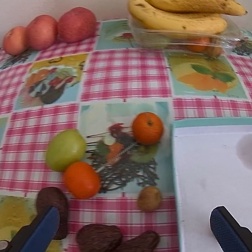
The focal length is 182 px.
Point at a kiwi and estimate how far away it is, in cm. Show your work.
Location: (149, 198)
Opposite edges: (148, 212), (150, 185)
Span in pixels = √((150 - 148)² + (212 - 185)²) = 27 px
Actual span ≈ 2.6 cm
Distance from the camera = focal length × actual span / span in pixels = 182 × 2.6 / 27 = 17.5 cm
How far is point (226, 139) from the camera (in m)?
0.20
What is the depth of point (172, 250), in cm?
16.8
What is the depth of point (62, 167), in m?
0.18
